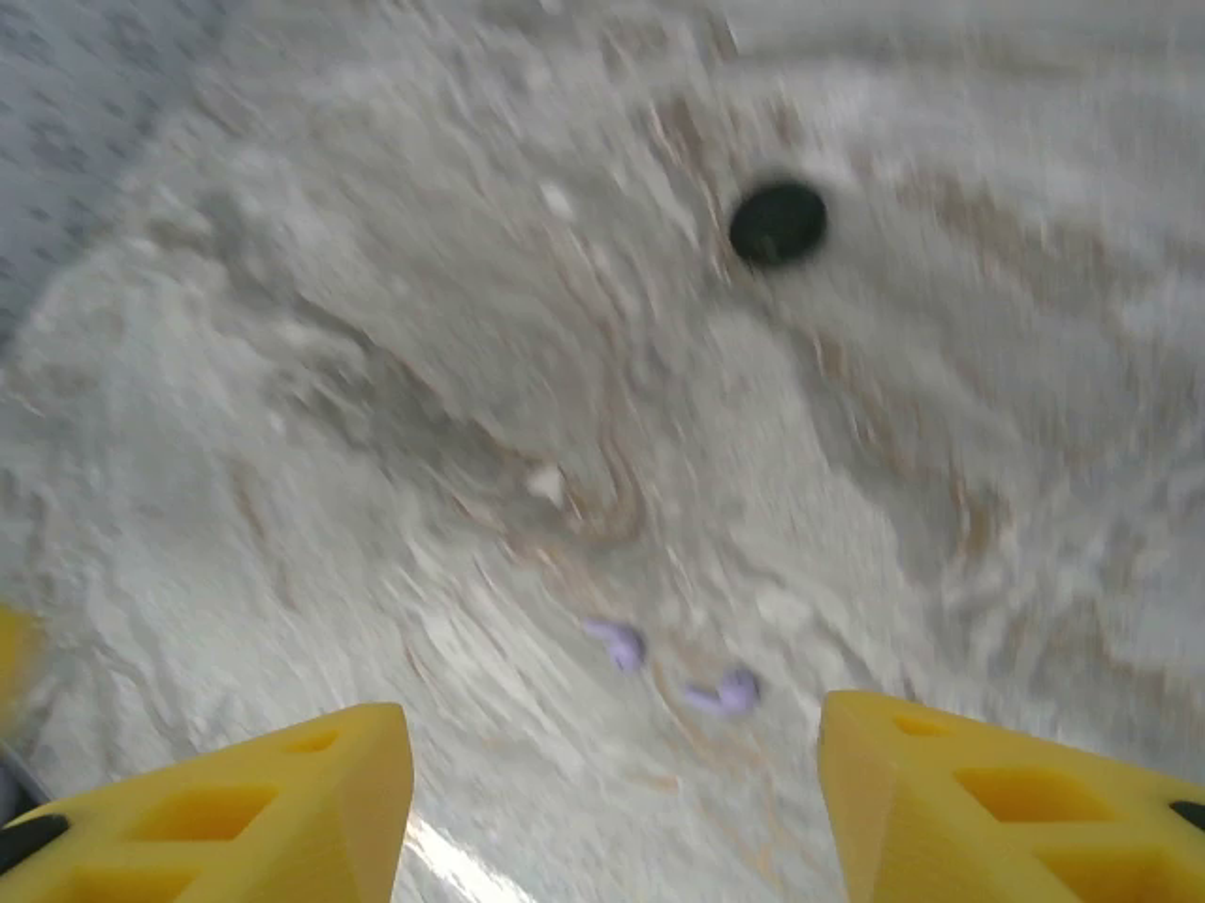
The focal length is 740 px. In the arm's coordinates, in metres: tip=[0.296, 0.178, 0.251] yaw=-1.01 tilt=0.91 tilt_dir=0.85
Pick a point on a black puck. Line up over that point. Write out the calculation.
Black puck: pixel (780, 221)
Going straight down, the gripper lands at: (812, 761)
Error right in the image: about 0.019 m, ignoring height (the point only appears left of the landing spot because of the viewpoint)
Error up in the image: about 0.244 m
Image right, in the arm's axes = (cos(yaw), sin(yaw)) = (cos(-1.01), sin(-1.01)) = (0.532, -0.847)
Image up, in the arm's axes = (-sin(yaw), cos(yaw)) = (0.847, 0.532)
Move = error right * image right + error up * image up = 0.019 * (0.532, -0.847) + 0.244 * (0.847, 0.532) = (0.217, 0.114) m
Goal = tip + move = (0.296, 0.178) + (0.217, 0.114) = (0.513, 0.292) m
Length of the move = sqrt(0.217^2 + 0.114^2) = 0.245 m
Lined up to begin with (within 0.02 m)? 0.245 >= 0.02, so no
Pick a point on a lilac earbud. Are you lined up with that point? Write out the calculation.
Lilac earbud: pixel (626, 644)
Going straight down, the gripper lands at: (812, 761)
Error right in the image: about -0.075 m
Error up in the image: about 0.050 m
Image right, in the arm's axes = (cos(yaw), sin(yaw)) = (cos(-1.01), sin(-1.01)) = (0.532, -0.847)
Image up, in the arm's axes = (-sin(yaw), cos(yaw)) = (0.847, 0.532)
Move = error right * image right + error up * image up = -0.075 * (0.532, -0.847) + 0.050 * (0.847, 0.532) = (0.002, 0.090) m
Goal = tip + move = (0.296, 0.178) + (0.002, 0.090) = (0.298, 0.268) m
Length of the move = sqrt(0.002^2 + 0.090^2) = 0.090 m
Lined up (within 0.02 m)? 0.090 >= 0.02, so no
